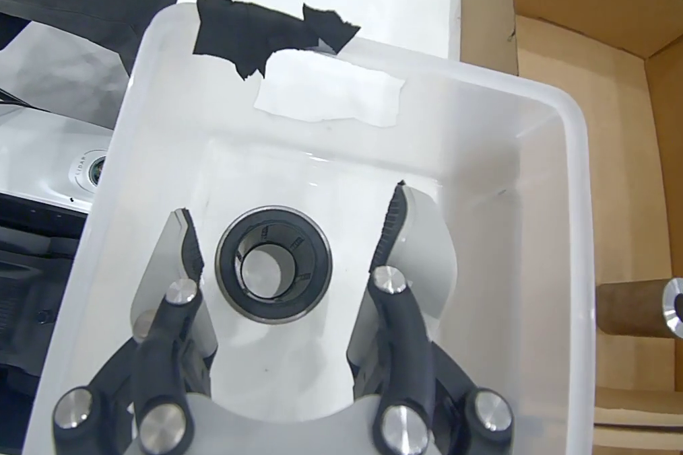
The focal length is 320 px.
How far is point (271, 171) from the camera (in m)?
0.226
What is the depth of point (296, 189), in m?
0.224
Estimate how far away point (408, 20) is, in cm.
27.0
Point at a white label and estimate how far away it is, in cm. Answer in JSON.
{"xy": [329, 90], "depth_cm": 16.6}
